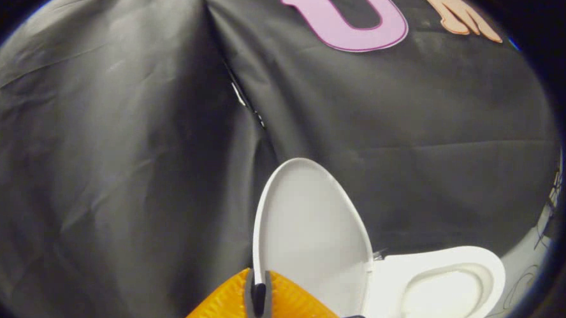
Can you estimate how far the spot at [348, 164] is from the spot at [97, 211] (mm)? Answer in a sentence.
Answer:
The distance of the spot at [97, 211] from the spot at [348, 164] is about 539 millimeters.
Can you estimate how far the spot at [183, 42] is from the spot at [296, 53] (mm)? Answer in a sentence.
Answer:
The distance of the spot at [296, 53] from the spot at [183, 42] is about 274 millimeters.
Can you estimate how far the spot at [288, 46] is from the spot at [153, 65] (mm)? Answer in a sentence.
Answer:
The distance of the spot at [153, 65] from the spot at [288, 46] is about 330 millimeters.
